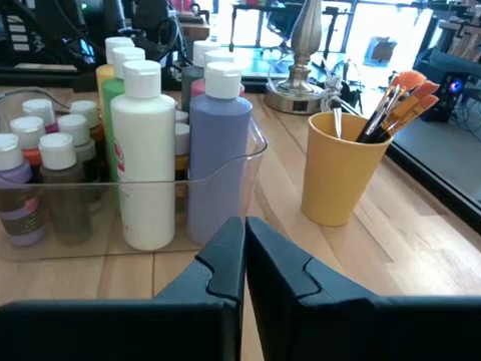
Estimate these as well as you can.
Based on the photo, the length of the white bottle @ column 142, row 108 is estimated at 162 mm.
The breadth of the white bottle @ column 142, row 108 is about 45 mm.
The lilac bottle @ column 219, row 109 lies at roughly 243 mm from the camera.
